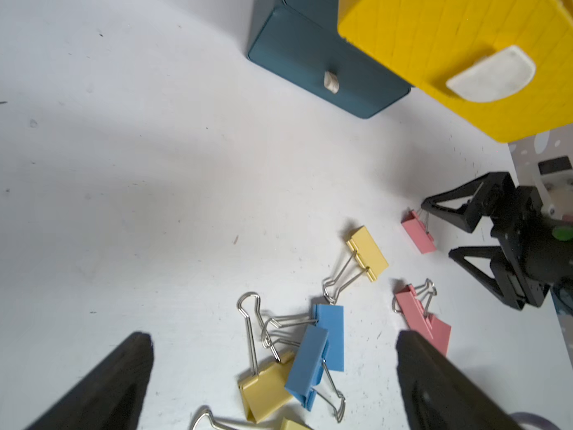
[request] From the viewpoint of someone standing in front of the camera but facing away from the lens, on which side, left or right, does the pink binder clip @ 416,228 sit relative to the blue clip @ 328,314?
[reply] right
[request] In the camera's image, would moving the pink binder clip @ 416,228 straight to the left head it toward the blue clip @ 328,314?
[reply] yes
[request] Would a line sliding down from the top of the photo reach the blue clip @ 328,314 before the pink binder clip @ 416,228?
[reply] no
